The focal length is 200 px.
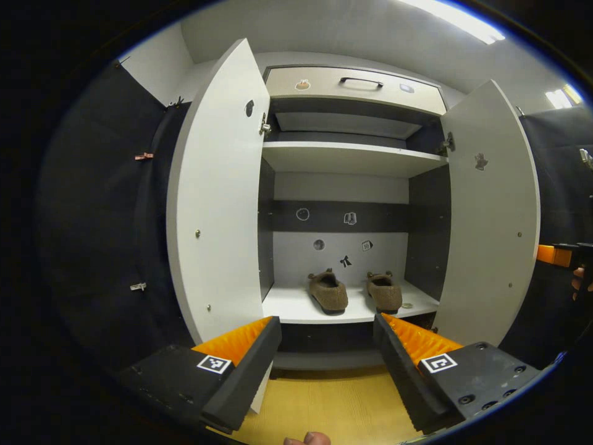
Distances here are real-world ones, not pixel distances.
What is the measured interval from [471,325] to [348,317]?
290 mm

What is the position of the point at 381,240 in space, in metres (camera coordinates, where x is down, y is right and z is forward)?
(0.076, 0.306, 0.666)

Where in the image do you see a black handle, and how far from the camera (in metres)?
[359, 81], 0.374 metres

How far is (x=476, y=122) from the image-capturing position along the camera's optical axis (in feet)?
0.757

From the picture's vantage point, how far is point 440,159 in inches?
14.99

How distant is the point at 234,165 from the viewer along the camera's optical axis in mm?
279

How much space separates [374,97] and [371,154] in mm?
179

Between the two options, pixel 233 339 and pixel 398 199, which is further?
pixel 398 199

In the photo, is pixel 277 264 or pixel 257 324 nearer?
pixel 257 324

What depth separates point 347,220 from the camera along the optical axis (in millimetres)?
675

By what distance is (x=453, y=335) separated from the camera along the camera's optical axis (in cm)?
27.4

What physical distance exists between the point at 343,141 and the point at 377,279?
54.7 cm

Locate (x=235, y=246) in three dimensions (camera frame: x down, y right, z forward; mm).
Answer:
(42, -97, 296)

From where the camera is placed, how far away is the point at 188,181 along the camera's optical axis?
6.66 inches

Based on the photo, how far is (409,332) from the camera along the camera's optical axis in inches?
3.66

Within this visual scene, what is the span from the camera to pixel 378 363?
37.8 cm

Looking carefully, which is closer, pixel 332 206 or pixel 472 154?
pixel 472 154

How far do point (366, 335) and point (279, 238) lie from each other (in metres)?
0.493
